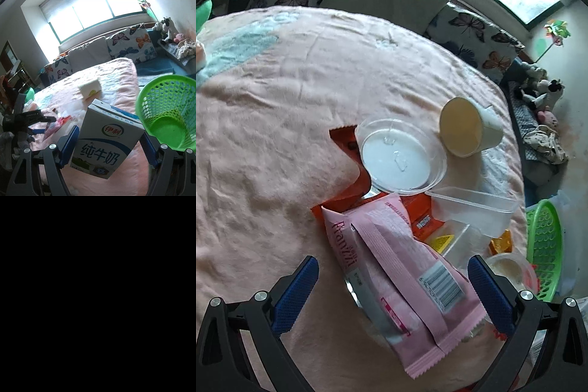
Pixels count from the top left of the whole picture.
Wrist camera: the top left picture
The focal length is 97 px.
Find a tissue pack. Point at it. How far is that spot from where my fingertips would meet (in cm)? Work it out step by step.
Where the fingertips would meet: at (109, 127), depth ≈ 12.9 cm
Tissue pack: at (90, 89), depth ≈ 36.7 cm
Ahead = object depth - fingertip depth = 36.7 - 12.9 = 23.8 cm
Right of the fingertips ≈ -7.0 cm
Down from the fingertips ≈ -8.1 cm
Distance = √(ahead² + right² + down²) = √(23.8² + (-7.0)² + (-8.1)²) = 26.1 cm
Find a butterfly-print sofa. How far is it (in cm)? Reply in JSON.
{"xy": [129, 42], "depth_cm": 98.9}
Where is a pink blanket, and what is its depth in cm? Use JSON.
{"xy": [107, 78], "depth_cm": 45.6}
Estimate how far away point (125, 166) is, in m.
0.18
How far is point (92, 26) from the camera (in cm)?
157.6
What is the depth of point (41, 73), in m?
1.45
